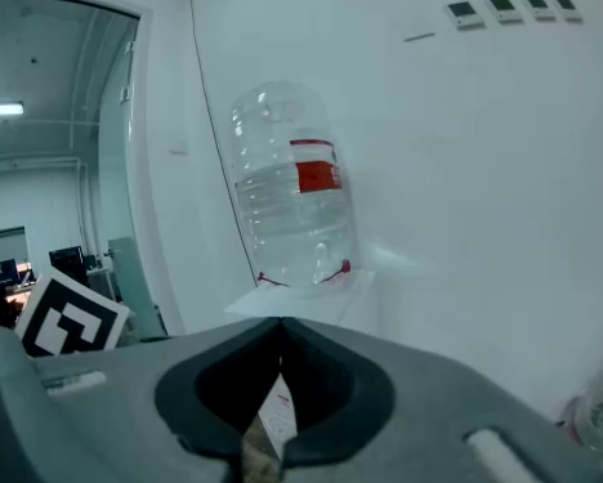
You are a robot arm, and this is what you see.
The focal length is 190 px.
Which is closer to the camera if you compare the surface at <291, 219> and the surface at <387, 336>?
surface at <291, 219>
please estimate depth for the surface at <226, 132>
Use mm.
665
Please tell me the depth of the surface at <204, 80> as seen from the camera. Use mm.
662
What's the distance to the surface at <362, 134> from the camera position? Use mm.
467
